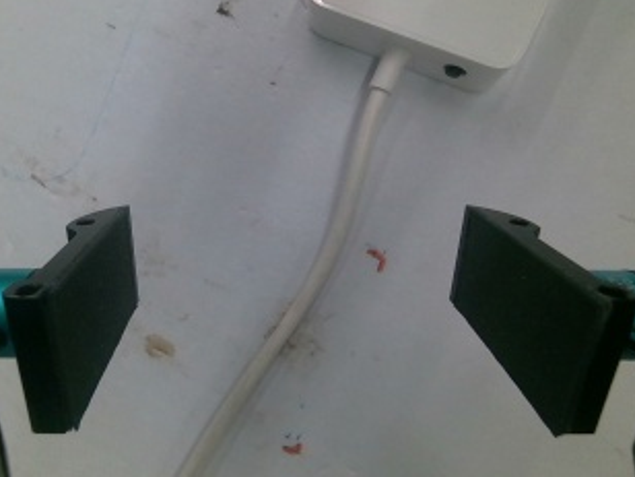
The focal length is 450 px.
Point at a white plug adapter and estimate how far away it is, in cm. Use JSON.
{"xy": [462, 23], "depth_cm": 16.5}
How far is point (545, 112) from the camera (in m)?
0.186
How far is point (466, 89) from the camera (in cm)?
18.9
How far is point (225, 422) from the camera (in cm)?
21.0
